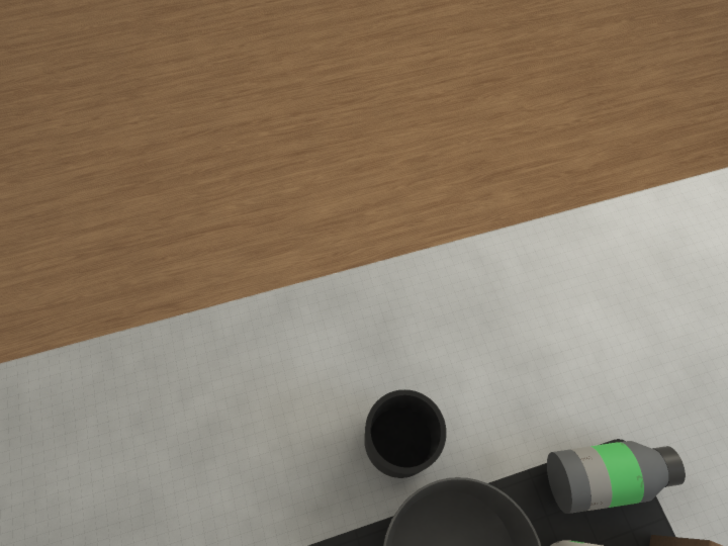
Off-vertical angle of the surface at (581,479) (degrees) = 89°
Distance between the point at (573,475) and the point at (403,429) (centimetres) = 14 centimetres
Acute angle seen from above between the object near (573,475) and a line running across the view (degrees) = 8°
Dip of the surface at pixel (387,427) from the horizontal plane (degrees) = 0°
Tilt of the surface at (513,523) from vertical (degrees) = 10°
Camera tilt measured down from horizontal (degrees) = 67°
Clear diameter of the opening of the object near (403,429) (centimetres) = 5 centimetres
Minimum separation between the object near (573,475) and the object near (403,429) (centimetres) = 9 centimetres
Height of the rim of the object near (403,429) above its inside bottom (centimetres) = 6 centimetres
